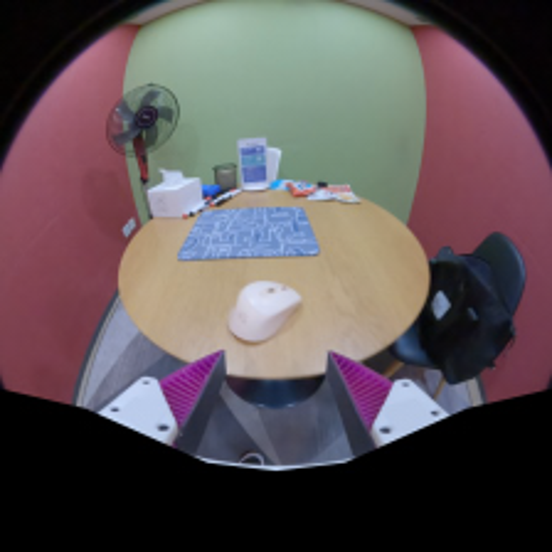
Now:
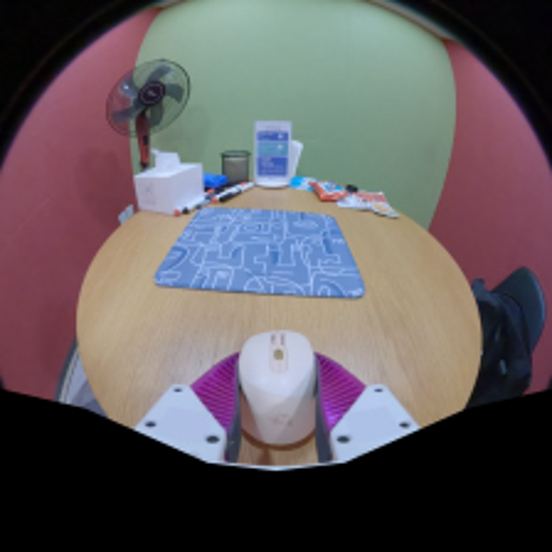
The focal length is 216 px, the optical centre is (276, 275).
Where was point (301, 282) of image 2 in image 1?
[275, 249]
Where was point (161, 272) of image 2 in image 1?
[182, 252]
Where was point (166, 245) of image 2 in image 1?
[182, 237]
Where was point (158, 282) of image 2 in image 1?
[181, 258]
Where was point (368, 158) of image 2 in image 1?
[344, 155]
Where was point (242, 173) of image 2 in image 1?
[231, 182]
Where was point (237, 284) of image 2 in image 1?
[233, 253]
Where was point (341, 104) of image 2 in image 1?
[314, 109]
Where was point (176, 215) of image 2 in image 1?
[184, 218]
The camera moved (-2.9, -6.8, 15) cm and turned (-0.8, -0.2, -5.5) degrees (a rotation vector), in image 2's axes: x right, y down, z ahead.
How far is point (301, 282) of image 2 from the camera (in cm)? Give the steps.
Match in image 1: (275, 249)
Lens distortion: small
Corrected for the turn = (275, 249) rotated by (0.8, 0.2, 5.5) degrees = (278, 246)
Shift in y = 246 - 282 = -36 px
Pixels from centre = 246 - 275 = -29 px
Depth = (focal length × move down - pixels from centre × move ahead) / shift = (216 × (-6.8) - (-29) × 15) / (-36) = (-1468.8 - (-435)) / (-36) = -1033.8 / (-36) = 28.7 cm
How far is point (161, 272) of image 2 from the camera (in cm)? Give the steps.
Match in image 1: (182, 252)
Lens distortion: too large to triangulate
Depth ≈ 28.3 cm
